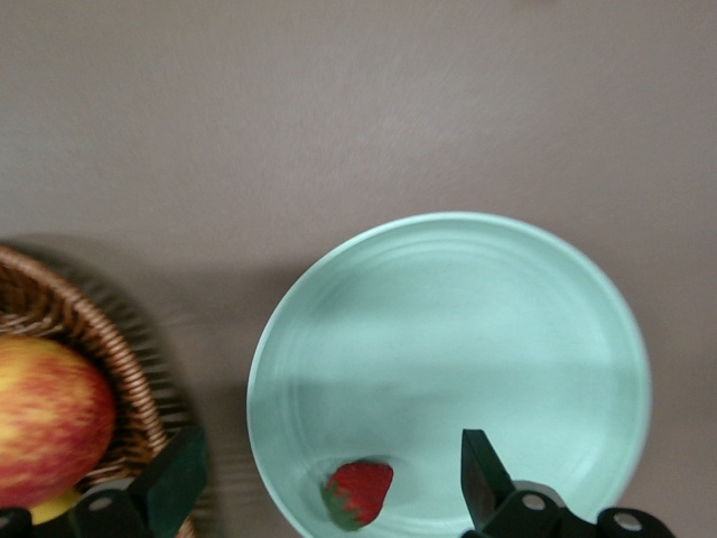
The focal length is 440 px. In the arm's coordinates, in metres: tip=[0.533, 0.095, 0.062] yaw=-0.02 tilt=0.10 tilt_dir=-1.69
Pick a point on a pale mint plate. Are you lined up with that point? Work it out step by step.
Pale mint plate: at (441, 324)
Going straight down, the gripper lands at: (343, 367)
Gap right in the image ≈ 0.053 m
Gap up in the image ≈ 0.022 m
Image right, in the arm's axes = (cos(yaw), sin(yaw)) = (cos(-0.02), sin(-0.02)) = (1.000, -0.020)
Image up, in the arm's axes = (-sin(yaw), cos(yaw)) = (0.020, 1.000)
Move = gap right * image right + gap up * image up = 0.053 * (1.000, -0.020) + 0.022 * (0.020, 1.000) = (0.053, 0.021) m
Goal = tip + move = (0.533, 0.095) + (0.053, 0.021) = (0.586, 0.116) m
Length of the move = sqrt(0.053^2 + 0.021^2) = 0.057 m
Lined up (within 0.02 m)? 0.057 >= 0.02, so no
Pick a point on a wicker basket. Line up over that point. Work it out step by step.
Wicker basket: at (40, 305)
Going straight down, the gripper lands at: (343, 367)
Gap right in the image ≈ -0.147 m
Gap up in the image ≈ 0.040 m
Image right, in the arm's axes = (cos(yaw), sin(yaw)) = (cos(-0.02), sin(-0.02)) = (1.000, -0.020)
Image up, in the arm's axes = (-sin(yaw), cos(yaw)) = (0.020, 1.000)
Move = gap right * image right + gap up * image up = -0.147 * (1.000, -0.020) + 0.040 * (0.020, 1.000) = (-0.146, 0.043) m
Goal = tip + move = (0.533, 0.095) + (-0.146, 0.043) = (0.387, 0.138) m
Length of the move = sqrt((-0.146)^2 + 0.043^2) = 0.152 m
Lined up already (within 0.02 m)? 0.152 >= 0.02, so no
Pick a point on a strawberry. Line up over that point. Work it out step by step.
Strawberry: at (354, 492)
Going straight down, the gripper lands at: (343, 367)
Gap right in the image ≈ 0.004 m
Gap up in the image ≈ -0.061 m
Image right, in the arm's axes = (cos(yaw), sin(yaw)) = (cos(-0.02), sin(-0.02)) = (1.000, -0.020)
Image up, in the arm's axes = (-sin(yaw), cos(yaw)) = (0.020, 1.000)
Move = gap right * image right + gap up * image up = 0.004 * (1.000, -0.020) + (-0.061) * (0.020, 1.000) = (0.003, -0.061) m
Goal = tip + move = (0.533, 0.095) + (0.003, -0.061) = (0.536, 0.034) m
Length of the move = sqrt(0.003^2 + (-0.061)^2) = 0.061 m
Lined up already (within 0.02 m)? 0.061 >= 0.02, so no
